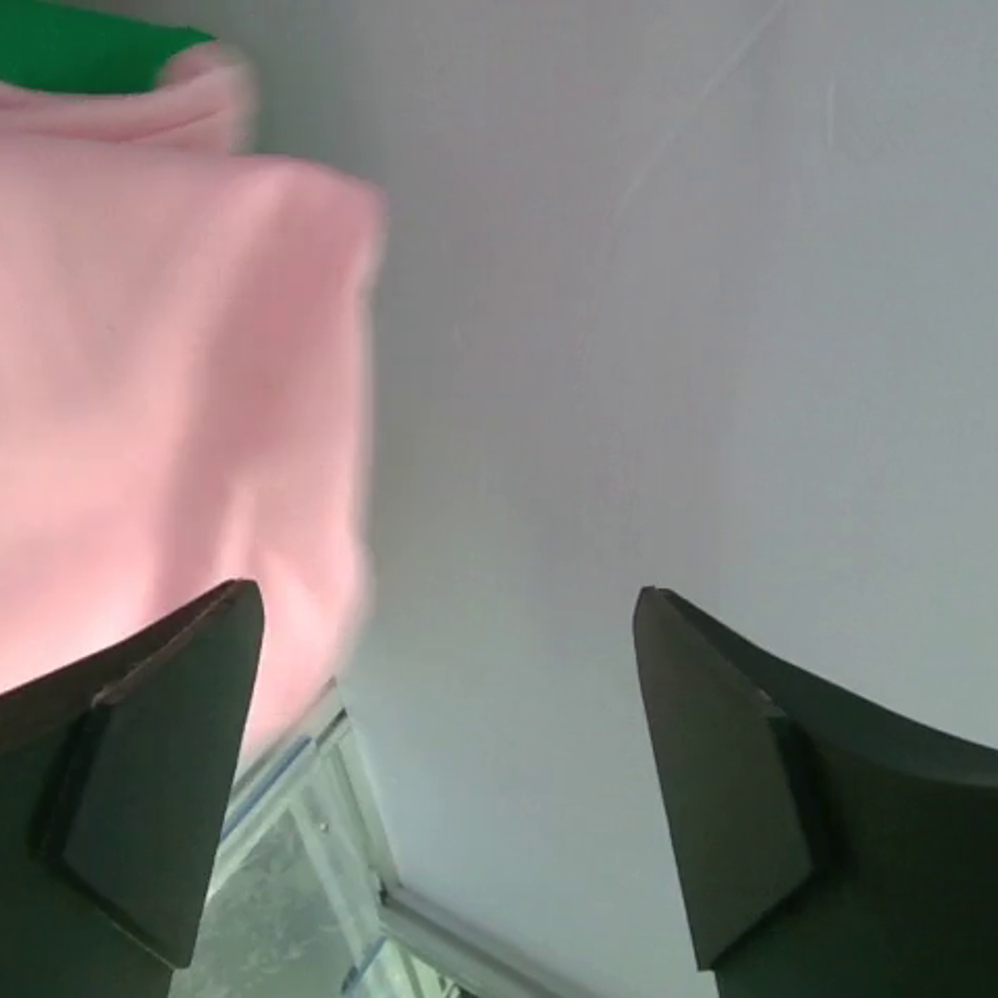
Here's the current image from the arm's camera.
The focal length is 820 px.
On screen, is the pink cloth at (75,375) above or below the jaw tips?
above

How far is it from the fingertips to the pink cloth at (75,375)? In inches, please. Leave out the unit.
4.8

